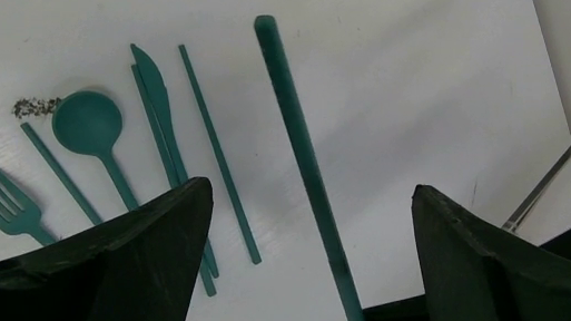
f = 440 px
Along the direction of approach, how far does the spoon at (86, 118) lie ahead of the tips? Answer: ~11 centimetres.
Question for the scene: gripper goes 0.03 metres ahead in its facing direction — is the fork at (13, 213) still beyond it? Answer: Yes.
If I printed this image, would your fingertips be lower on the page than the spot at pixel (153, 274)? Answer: No.
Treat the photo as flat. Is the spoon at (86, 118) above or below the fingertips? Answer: Above.
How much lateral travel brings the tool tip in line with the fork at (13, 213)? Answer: Left 19 centimetres.
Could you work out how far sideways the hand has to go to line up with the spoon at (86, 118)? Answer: Left 15 centimetres.
